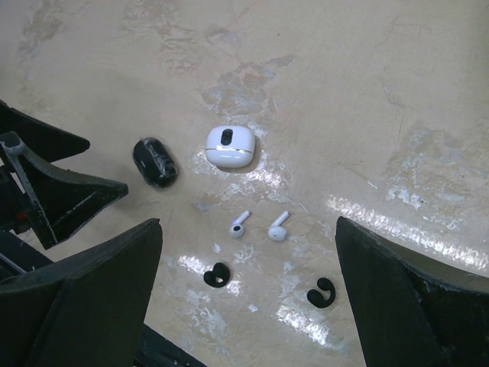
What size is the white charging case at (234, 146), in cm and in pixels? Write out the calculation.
Physical span ≈ 5.2 cm
Opposite edges: (206, 146), (254, 146)
Apparent span = 254 − 206 = 48 px
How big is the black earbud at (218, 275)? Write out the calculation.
Physical span ≈ 2.6 cm
Opposite edges: (209, 285), (227, 267)
Apparent span = √((227 − 209)² + (285 − 267)²) = 25 px
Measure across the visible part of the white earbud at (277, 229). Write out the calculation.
Physical span ≈ 2.4 cm
Opposite edges: (276, 241), (279, 217)
Apparent span = √((279 − 276)² + (241 − 217)²) = 24 px
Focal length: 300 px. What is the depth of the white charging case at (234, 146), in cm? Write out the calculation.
Distance from the camera = focal length × physical span / apparent span = 300 × 5.2 / 48 = 32.5 cm
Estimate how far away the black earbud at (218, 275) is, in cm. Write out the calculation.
Distance from the camera = focal length × physical span / apparent span = 300 × 2.6 / 25 = 31.2 cm
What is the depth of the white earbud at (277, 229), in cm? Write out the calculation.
Distance from the camera = focal length × physical span / apparent span = 300 × 2.4 / 24 = 30.0 cm
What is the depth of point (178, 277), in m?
0.322
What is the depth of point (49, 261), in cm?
38.1
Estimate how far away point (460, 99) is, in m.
0.277
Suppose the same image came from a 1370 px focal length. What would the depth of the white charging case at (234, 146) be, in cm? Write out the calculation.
Distance from the camera = focal length × physical span / apparent span = 1370 × 5.2 / 48 = 148.4 cm
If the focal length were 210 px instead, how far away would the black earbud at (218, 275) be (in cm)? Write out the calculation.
Distance from the camera = focal length × physical span / apparent span = 210 × 2.6 / 25 = 21.8 cm
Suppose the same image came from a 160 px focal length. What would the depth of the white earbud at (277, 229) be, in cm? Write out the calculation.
Distance from the camera = focal length × physical span / apparent span = 160 × 2.4 / 24 = 16.0 cm
